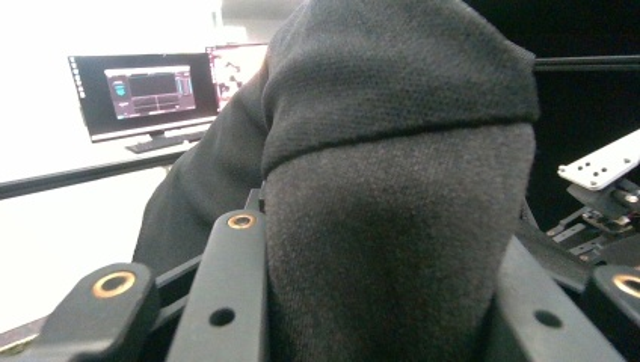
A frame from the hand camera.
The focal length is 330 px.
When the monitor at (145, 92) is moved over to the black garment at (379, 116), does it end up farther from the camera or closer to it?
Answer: Closer
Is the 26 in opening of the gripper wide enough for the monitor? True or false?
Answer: True
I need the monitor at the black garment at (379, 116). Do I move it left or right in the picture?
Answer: Right
